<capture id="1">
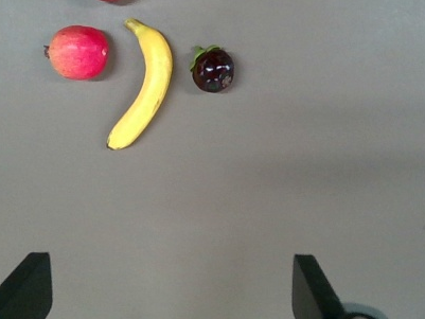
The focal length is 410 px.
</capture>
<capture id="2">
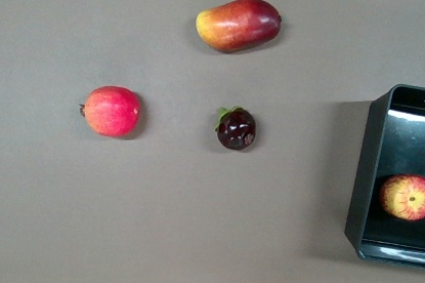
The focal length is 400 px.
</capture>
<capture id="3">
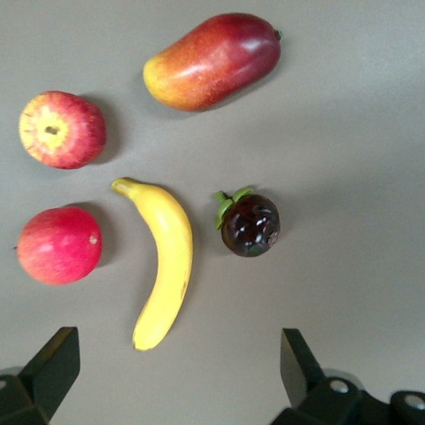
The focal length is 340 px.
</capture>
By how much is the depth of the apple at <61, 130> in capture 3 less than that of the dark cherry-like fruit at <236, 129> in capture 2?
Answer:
11.2 inches
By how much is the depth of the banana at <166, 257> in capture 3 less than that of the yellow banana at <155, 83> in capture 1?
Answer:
9.2 inches
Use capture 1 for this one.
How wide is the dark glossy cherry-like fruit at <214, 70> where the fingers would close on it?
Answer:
~2.4 inches
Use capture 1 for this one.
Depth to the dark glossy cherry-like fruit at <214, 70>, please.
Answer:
~21.9 inches
